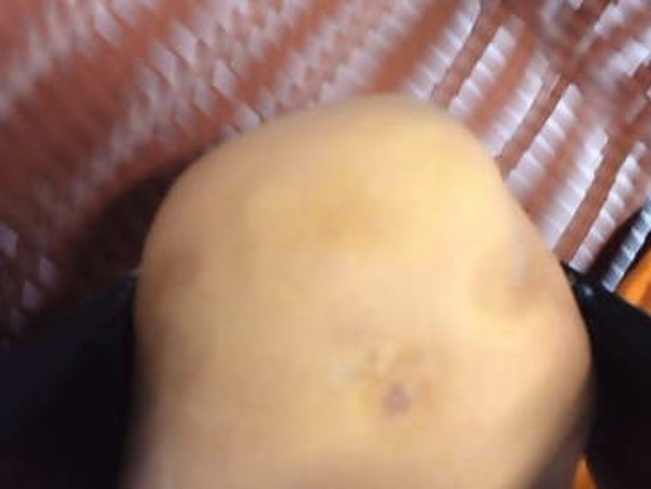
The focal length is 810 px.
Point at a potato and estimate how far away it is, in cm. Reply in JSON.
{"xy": [362, 378], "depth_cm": 8.4}
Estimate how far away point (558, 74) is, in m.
0.203
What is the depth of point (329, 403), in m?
0.082
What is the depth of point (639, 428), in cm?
9.9
